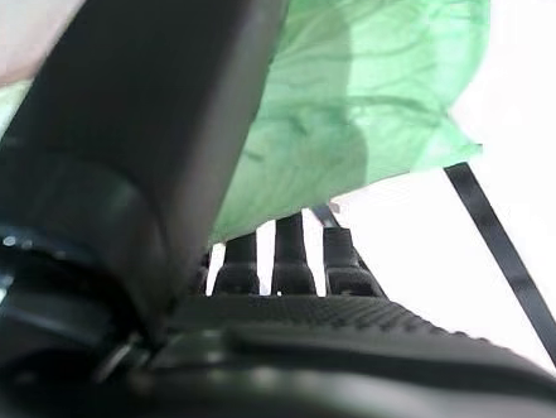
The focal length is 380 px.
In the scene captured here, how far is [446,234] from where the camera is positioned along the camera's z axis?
205 mm

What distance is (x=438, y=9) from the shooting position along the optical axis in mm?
152

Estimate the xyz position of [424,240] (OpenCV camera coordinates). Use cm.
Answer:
(7.7, 1.7, 20.8)

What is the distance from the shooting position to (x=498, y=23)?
0.502 ft

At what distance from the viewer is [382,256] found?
21.4cm

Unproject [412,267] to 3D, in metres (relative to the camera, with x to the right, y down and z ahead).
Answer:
(0.073, 0.032, 0.215)

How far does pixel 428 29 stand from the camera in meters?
0.155

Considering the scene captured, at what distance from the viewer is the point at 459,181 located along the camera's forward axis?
18.6 cm

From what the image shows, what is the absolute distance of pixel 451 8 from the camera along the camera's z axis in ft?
0.496

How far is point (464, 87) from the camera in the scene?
0.164 m

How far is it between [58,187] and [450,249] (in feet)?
0.660

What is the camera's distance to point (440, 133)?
0.572 ft

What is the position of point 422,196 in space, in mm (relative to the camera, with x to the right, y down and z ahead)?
(71, -6, 194)
